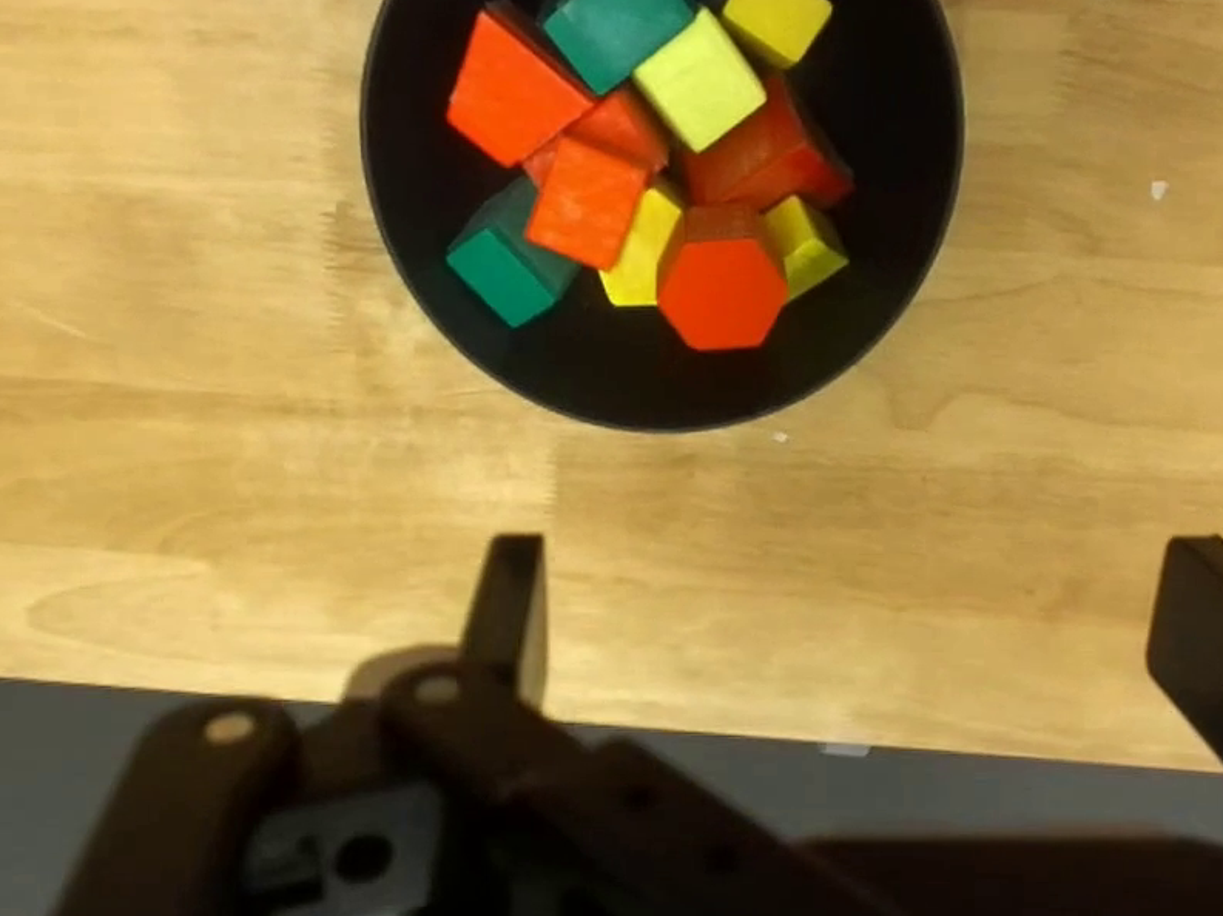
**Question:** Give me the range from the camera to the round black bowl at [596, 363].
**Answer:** 37.7 cm

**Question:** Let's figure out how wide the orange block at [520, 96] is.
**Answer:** 3.6 cm

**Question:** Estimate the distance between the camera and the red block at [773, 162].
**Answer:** 34.3 cm

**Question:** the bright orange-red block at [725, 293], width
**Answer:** 3.8 cm

